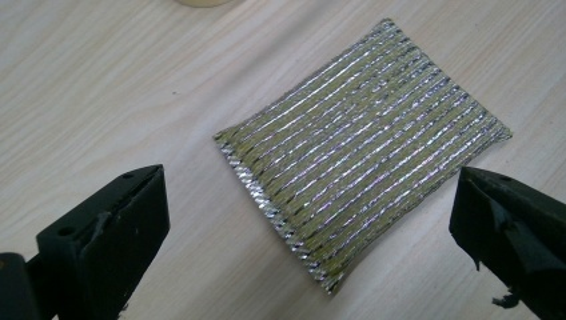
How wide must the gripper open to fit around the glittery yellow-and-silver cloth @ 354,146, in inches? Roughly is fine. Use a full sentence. To fit around the glittery yellow-and-silver cloth @ 354,146, the fingers should spread 4 inches.
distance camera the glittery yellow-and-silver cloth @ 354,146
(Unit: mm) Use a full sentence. Relative to the camera, the glittery yellow-and-silver cloth @ 354,146 sits at a depth of 158 millimeters.
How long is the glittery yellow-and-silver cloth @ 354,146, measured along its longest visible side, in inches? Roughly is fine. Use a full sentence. In the real world, the longest dimension of the glittery yellow-and-silver cloth @ 354,146 is about 5 inches.
